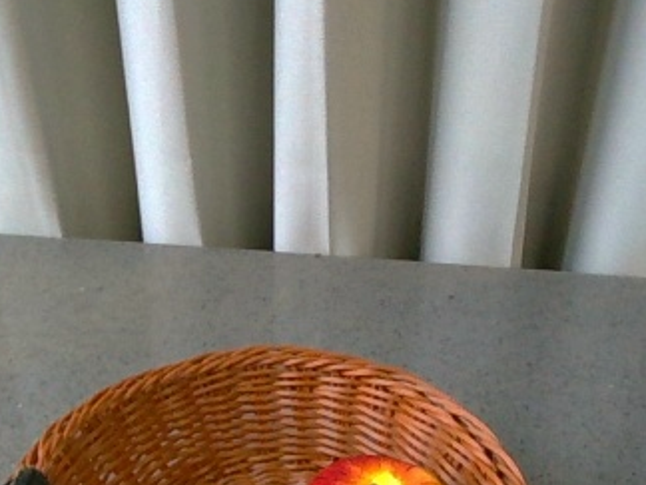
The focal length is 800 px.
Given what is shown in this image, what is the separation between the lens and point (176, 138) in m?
0.65

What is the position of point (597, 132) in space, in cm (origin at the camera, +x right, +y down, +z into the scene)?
(21.9, -8.6, 65.6)

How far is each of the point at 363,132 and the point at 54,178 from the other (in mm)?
270

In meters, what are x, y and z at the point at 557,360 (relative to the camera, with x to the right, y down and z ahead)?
(0.166, 0.084, 0.564)

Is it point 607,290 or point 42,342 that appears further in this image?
point 607,290

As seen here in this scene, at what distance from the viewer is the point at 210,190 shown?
68.2 centimetres

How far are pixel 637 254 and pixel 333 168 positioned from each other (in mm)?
267

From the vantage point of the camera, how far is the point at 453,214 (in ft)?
2.21

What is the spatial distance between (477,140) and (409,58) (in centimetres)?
8.2

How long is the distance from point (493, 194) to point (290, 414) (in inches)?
12.00

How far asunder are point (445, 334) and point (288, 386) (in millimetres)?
196

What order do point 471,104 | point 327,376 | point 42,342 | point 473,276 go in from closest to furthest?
point 327,376 → point 42,342 → point 471,104 → point 473,276

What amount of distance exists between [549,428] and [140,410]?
0.25 metres

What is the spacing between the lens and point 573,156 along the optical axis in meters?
0.68

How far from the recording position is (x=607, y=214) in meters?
0.67

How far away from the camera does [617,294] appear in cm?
65.4

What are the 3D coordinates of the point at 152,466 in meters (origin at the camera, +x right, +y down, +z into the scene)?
(-0.090, 0.117, 0.406)

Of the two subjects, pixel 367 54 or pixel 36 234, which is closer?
pixel 367 54

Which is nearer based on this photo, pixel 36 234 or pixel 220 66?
pixel 220 66

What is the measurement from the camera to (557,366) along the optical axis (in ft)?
1.82

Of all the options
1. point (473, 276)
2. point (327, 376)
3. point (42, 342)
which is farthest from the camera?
point (473, 276)

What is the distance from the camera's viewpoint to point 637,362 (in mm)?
564

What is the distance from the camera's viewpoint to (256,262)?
68.8 centimetres
